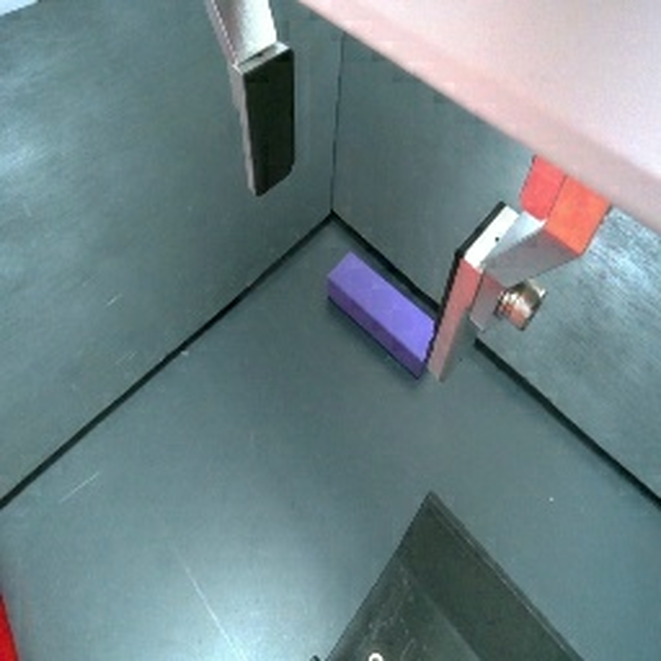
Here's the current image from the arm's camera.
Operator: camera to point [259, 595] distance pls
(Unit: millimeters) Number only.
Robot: 257
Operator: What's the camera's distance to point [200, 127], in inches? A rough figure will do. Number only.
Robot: 13
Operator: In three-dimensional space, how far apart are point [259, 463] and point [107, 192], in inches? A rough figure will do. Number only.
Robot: 7
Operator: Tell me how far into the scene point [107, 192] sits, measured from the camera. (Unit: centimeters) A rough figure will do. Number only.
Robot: 30
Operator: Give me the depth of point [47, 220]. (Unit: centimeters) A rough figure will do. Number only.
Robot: 28
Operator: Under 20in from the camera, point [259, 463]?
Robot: Yes
